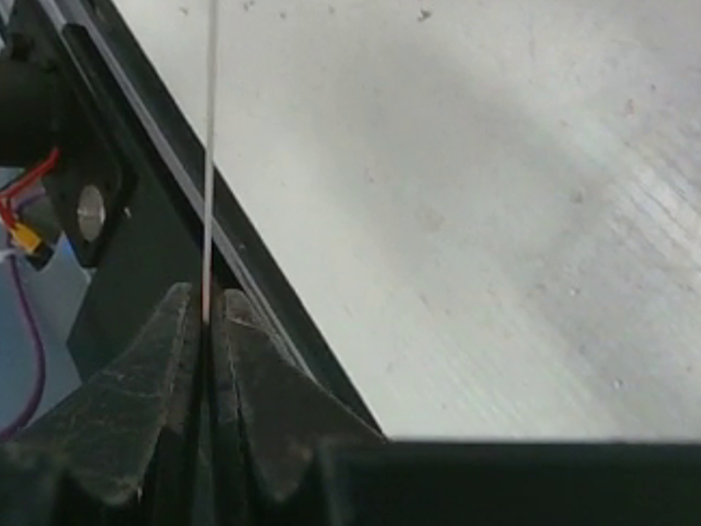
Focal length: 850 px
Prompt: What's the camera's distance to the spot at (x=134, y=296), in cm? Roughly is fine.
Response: about 42 cm

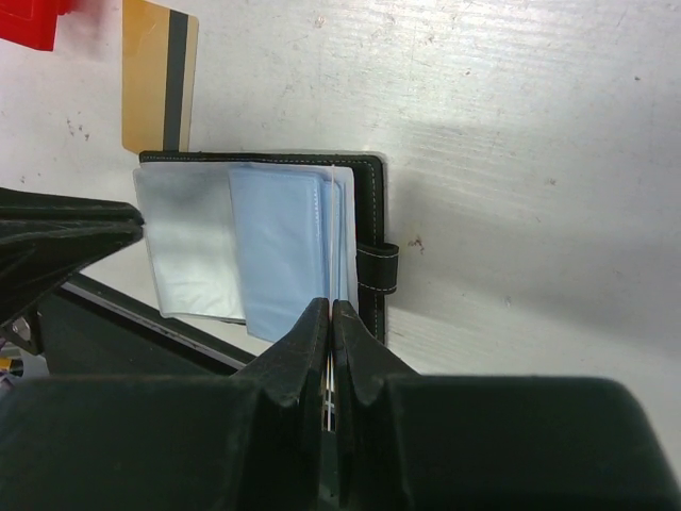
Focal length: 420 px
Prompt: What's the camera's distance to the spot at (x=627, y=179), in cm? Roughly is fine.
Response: about 15 cm

